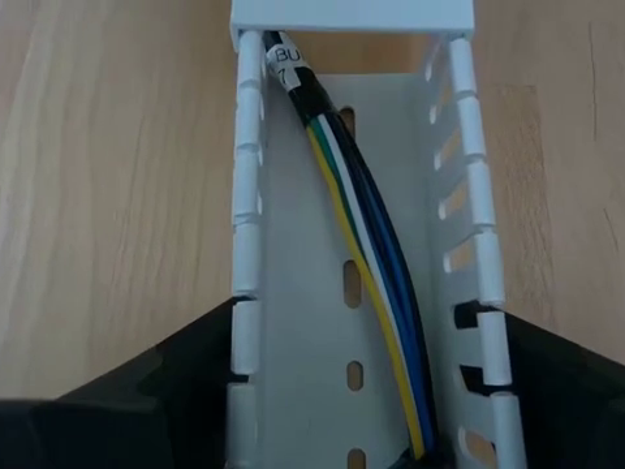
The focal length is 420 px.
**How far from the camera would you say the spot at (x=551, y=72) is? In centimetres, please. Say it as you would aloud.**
Fourteen centimetres

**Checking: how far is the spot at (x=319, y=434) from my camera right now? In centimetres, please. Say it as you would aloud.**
Eleven centimetres

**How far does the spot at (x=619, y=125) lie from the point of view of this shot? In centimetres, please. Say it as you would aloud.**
Fourteen centimetres

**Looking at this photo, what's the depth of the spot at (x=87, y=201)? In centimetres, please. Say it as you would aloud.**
Thirteen centimetres

